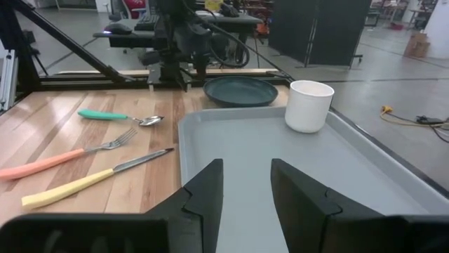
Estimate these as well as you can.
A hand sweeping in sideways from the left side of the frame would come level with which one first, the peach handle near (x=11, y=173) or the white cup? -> The peach handle
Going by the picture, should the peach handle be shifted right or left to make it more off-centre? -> Left
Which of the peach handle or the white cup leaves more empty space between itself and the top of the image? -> The peach handle
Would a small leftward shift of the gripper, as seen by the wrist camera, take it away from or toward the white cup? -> Away from
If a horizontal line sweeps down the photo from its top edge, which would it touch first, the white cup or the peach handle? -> The white cup
